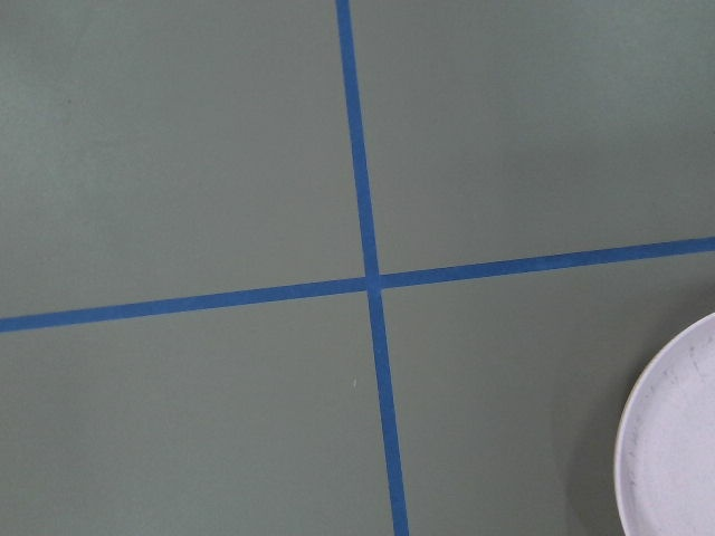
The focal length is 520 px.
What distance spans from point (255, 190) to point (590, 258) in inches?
9.52

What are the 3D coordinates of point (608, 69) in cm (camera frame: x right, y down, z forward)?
(18.1, -14.6, 37.6)

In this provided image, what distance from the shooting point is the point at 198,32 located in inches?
15.18

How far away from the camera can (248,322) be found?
14.41 inches

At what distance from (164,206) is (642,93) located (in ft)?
1.163

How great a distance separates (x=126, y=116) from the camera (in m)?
0.382

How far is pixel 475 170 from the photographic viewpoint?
0.372 meters

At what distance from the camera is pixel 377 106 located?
37.8 centimetres

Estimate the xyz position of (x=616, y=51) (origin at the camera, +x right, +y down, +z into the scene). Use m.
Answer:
(0.188, -0.160, 0.377)

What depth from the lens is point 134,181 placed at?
14.85 inches

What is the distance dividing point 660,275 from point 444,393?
172 millimetres

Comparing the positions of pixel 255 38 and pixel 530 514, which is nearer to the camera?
pixel 530 514

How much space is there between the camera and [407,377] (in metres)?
0.360

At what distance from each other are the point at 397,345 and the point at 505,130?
0.568 feet

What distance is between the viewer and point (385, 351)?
36.2 centimetres

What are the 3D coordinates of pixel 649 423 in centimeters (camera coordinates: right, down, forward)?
(19.4, 10.2, 34.5)

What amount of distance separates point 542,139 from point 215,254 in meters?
0.248

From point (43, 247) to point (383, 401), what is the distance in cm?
26.8

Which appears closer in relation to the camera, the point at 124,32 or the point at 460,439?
the point at 460,439

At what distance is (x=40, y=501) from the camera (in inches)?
14.10
